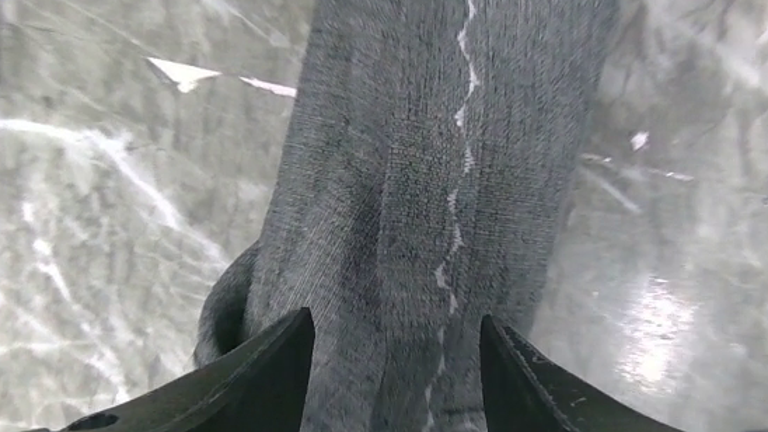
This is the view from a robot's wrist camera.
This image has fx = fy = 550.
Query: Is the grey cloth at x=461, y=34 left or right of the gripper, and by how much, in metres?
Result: right: 0.018 m
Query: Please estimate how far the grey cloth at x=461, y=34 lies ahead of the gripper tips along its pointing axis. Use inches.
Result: 2.7 in
